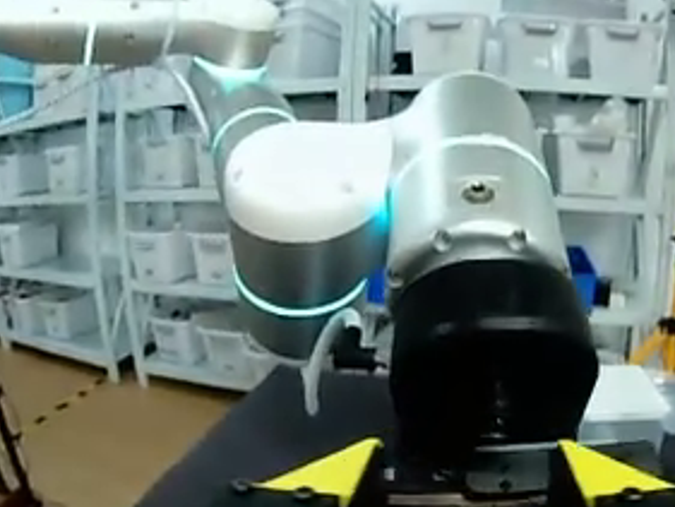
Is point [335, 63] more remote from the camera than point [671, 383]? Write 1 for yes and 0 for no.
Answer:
1
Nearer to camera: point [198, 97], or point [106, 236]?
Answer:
point [198, 97]
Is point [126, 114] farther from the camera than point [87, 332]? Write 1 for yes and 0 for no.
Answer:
0
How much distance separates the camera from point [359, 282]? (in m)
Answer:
0.34 m
